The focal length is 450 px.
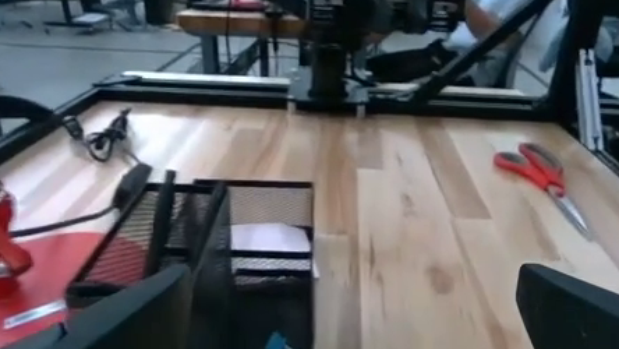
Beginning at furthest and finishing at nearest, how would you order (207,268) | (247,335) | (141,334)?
(247,335), (207,268), (141,334)

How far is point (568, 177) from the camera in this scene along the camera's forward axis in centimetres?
53.4

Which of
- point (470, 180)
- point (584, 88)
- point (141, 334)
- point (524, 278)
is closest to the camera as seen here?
point (141, 334)

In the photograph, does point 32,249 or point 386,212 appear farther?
point 386,212

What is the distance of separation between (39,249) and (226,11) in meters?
1.558

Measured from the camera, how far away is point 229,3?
1828 millimetres

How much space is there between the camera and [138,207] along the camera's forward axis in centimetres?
26.8

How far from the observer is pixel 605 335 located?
0.250 feet

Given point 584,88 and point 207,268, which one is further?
point 584,88

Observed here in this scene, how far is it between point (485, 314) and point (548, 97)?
50.3 cm

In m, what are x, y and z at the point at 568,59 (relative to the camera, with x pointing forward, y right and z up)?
(0.669, 0.385, 0.171)

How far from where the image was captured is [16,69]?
11.761 feet

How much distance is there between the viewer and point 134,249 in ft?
0.812

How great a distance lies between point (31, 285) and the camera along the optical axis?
30.7 centimetres

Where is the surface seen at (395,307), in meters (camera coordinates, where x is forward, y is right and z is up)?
(0.332, 0.065, -0.100)

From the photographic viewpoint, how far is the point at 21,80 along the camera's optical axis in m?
3.321

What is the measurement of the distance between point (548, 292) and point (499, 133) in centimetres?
61.9

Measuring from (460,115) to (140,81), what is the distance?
545 millimetres

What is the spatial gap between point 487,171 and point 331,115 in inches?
10.49

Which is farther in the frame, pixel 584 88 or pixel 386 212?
pixel 584 88

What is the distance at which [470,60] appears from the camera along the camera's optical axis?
679mm

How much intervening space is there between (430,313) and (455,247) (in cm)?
9.5

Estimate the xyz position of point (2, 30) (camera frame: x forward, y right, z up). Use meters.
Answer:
(4.848, -3.169, 1.481)
